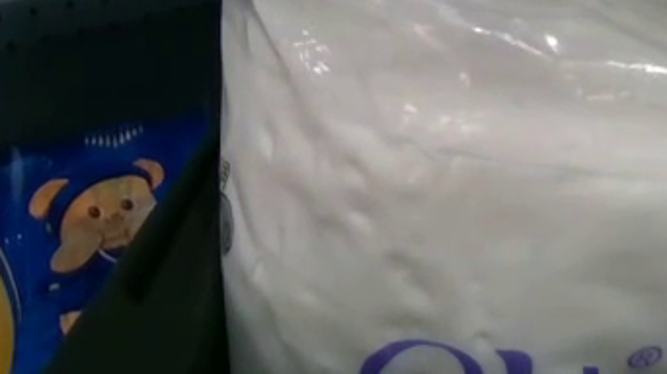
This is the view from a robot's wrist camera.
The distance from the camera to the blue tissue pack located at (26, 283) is 29.7 centimeters.
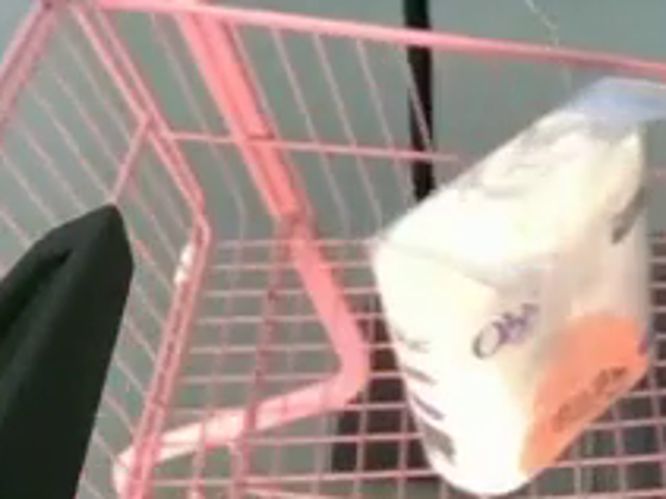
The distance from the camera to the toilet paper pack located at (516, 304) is 47.9 centimeters.
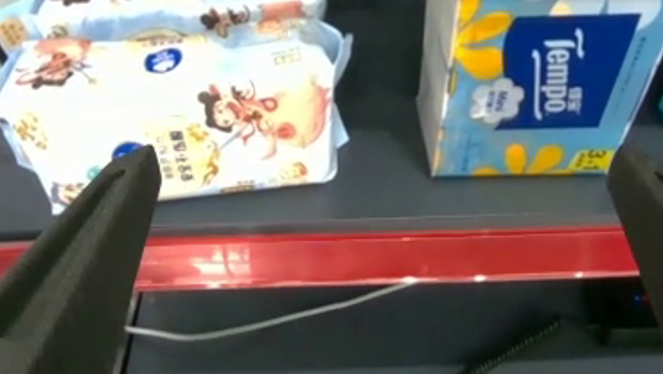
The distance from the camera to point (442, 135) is 40.7 centimeters.
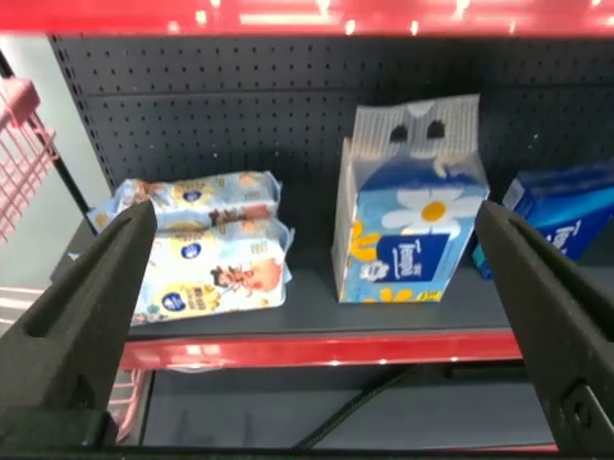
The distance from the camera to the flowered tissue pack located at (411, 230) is 45.8 centimeters.
